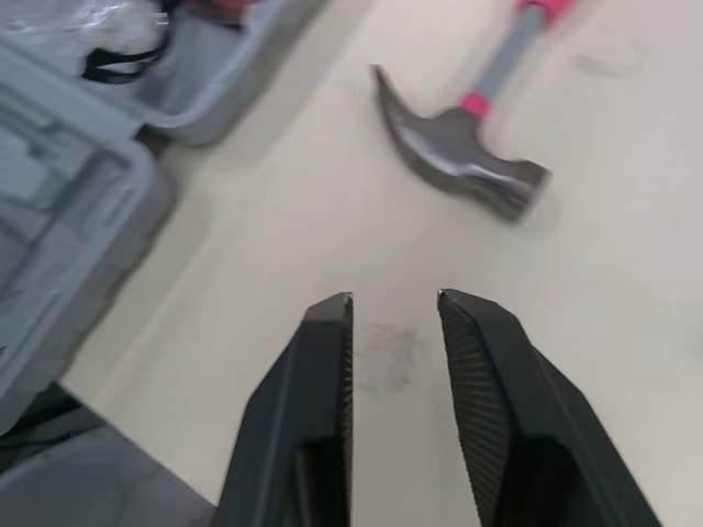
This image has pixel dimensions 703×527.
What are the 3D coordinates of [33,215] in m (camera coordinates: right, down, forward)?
(-0.121, -0.018, 0.161)

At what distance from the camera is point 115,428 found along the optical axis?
0.489 feet

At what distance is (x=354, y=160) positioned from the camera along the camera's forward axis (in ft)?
0.540

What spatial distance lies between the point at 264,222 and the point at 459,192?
0.238 ft

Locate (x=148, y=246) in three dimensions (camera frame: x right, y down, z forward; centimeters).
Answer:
(-7.8, -0.7, 16.4)

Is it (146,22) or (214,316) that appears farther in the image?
(146,22)

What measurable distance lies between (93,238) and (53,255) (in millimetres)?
27

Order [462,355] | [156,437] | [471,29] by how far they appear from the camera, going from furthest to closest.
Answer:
1. [471,29]
2. [156,437]
3. [462,355]

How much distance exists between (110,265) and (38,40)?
0.116 meters

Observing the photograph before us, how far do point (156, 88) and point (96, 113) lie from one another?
0.025m

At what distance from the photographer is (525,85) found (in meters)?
0.162

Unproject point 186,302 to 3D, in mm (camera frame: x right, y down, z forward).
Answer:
(-61, 14, 157)

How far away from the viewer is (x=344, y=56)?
17.6cm

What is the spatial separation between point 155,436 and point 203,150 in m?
0.107

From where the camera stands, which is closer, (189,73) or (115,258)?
(115,258)

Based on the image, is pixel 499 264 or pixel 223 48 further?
pixel 223 48

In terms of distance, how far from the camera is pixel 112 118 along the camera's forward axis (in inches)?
6.48

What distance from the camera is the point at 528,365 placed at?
65 mm

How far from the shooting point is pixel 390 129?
159 mm

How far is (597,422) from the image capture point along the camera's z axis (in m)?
0.061

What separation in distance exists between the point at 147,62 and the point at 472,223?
139 mm

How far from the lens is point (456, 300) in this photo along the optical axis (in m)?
0.086

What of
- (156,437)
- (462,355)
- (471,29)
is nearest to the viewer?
(462,355)
